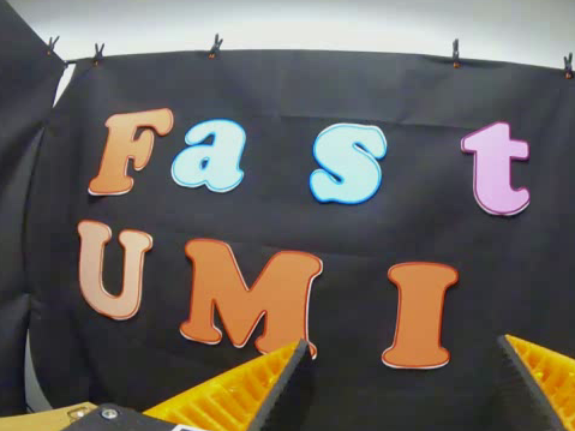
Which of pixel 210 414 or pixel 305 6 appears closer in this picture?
pixel 210 414

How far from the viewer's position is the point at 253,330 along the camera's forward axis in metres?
0.794

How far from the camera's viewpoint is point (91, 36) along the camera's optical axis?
72.26 inches

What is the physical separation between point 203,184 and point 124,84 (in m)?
0.487

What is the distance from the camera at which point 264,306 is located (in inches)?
31.35

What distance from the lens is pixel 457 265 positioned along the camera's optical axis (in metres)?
0.716

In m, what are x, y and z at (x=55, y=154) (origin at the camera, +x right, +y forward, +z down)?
(-0.726, 1.039, -0.194)

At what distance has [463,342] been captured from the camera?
0.679m

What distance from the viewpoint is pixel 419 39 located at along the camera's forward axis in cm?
157.0

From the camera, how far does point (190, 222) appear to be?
887mm

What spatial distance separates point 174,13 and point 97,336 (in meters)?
1.738

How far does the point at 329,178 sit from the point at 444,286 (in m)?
0.346

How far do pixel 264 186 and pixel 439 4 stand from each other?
60.50 inches

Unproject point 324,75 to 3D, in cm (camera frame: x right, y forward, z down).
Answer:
(7.8, 90.2, -38.6)

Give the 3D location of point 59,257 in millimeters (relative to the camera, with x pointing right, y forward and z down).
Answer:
(-659, 971, 134)

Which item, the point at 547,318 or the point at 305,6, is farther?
the point at 305,6

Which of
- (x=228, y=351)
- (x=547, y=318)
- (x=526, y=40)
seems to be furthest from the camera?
(x=526, y=40)

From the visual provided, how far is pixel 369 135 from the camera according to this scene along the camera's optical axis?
2.705ft

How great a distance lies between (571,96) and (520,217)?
0.422 metres

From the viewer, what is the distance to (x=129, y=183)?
958 mm

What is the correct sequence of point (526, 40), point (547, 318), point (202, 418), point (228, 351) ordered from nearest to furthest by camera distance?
point (202, 418)
point (547, 318)
point (228, 351)
point (526, 40)

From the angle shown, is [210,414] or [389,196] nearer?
[210,414]

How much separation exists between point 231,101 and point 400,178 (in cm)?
47.2
